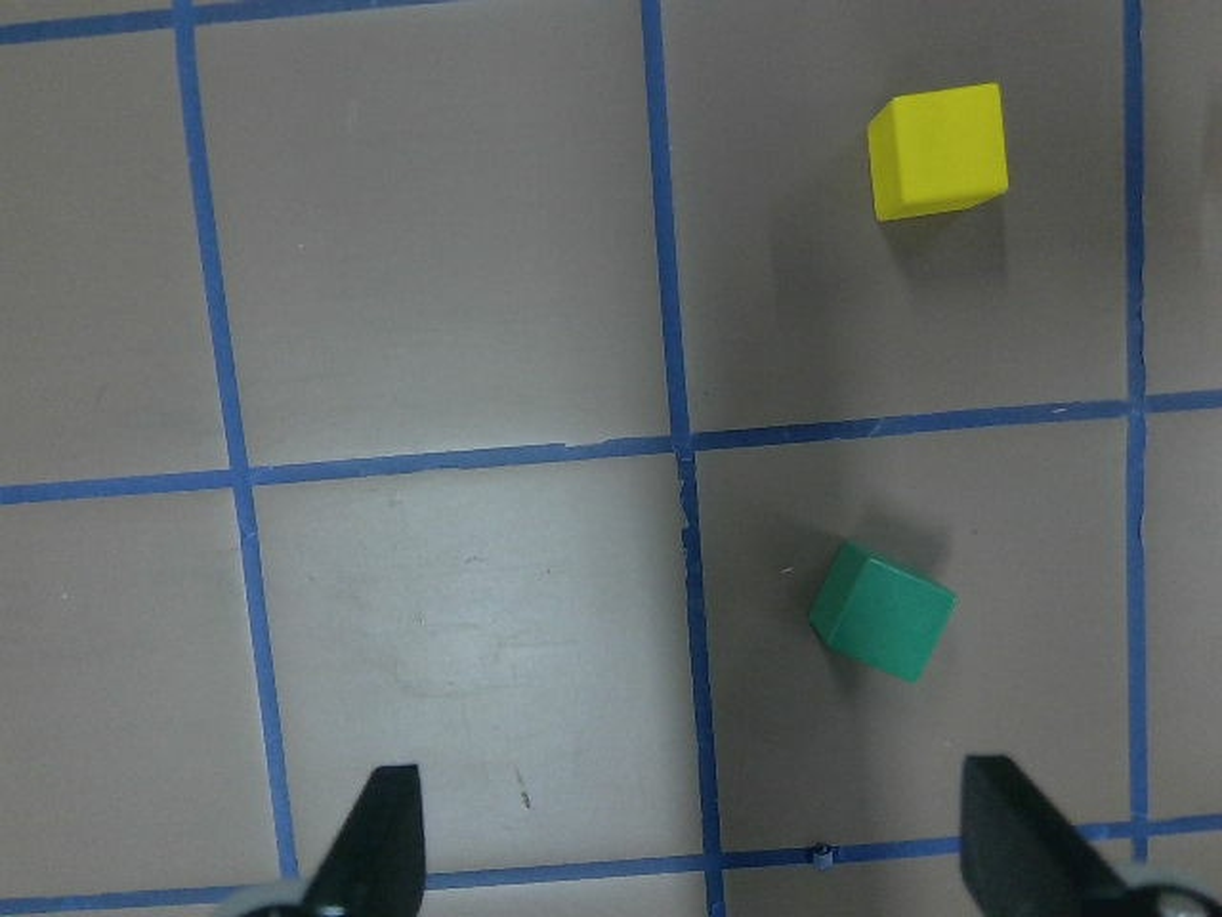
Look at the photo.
> Compared with 0.03 metres, is the green cube at (x=884, y=616) narrower? True or false?
False.
> The yellow cube at (x=936, y=142) needs to end up where the green cube at (x=884, y=616) is; how far left/right, up/down and forward/back should it go by the camera's axes? Give it in metres. Roughly is fine.
0.02 to the left, 0.22 down and 0.02 forward
> In terms of width, is the yellow cube at (x=936, y=142) larger than 0.1 metres? True or false?
False.
